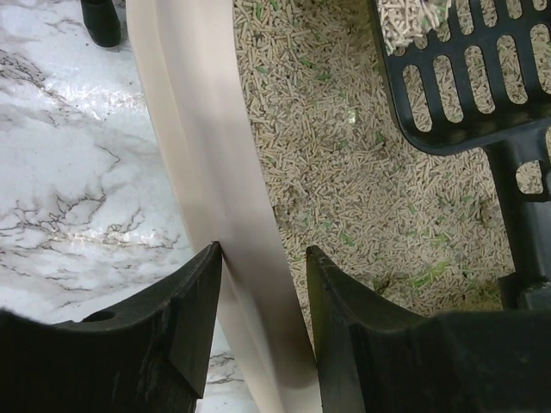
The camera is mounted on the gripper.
From the black slotted scoop @ 510,132, the jaws are off to the left as seen in the photo.
The way the black slotted scoop @ 510,132 must go, vertically in the frame, to land at the handle @ 527,211 is down.
On the horizontal axis of the image, the handle @ 527,211 is positioned relative to the gripper on the right.
